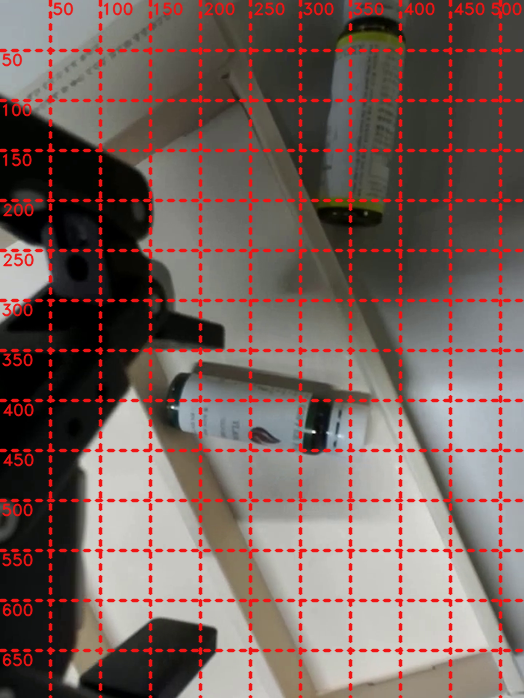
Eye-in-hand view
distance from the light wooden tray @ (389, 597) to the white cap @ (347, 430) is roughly 73 millimetres
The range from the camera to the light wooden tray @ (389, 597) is 211 millimetres.
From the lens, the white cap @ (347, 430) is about 202 millimetres away.
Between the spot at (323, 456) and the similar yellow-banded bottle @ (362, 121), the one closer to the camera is the similar yellow-banded bottle @ (362, 121).
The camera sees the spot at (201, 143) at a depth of 215 millimetres.
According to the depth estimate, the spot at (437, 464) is 210 millimetres from the camera.
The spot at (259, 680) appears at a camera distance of 221 millimetres.
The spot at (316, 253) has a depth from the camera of 193 millimetres.
